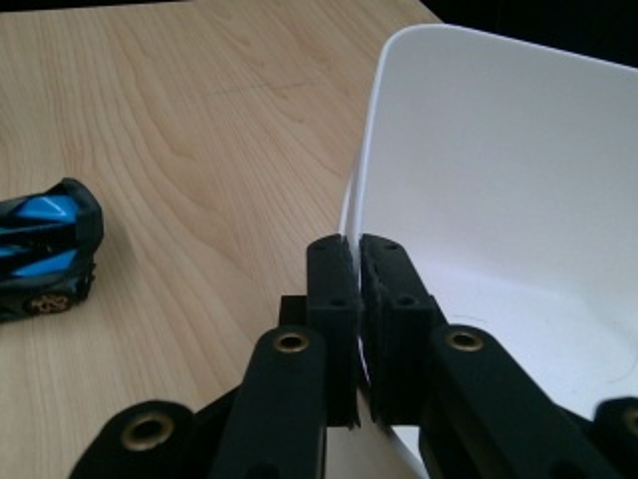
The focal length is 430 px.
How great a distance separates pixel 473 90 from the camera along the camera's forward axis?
20.9cm

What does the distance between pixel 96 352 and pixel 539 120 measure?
255mm

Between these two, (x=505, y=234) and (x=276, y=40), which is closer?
(x=505, y=234)

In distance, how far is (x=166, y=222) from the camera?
27.6cm

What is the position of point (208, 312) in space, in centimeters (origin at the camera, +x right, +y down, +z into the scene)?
(-6.3, 4.1, 24.5)

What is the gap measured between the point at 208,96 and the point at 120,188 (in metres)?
0.116

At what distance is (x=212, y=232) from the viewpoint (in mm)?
277

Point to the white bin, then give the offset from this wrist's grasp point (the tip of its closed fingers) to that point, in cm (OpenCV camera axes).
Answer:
[543, 200], offset (11.7, -2.8, 12.8)

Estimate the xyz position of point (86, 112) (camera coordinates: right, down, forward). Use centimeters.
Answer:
(-17.6, -9.6, 32.5)

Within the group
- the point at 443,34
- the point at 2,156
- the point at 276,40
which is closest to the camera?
the point at 443,34

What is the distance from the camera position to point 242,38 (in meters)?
0.416

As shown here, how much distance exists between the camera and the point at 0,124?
0.305 m

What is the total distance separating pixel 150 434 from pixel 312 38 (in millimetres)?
443

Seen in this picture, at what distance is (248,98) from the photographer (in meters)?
0.363

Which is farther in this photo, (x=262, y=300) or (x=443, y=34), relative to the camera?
(x=262, y=300)

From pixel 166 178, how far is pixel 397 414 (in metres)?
0.261

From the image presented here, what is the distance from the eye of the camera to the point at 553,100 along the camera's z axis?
212 millimetres

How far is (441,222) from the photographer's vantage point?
0.825 feet
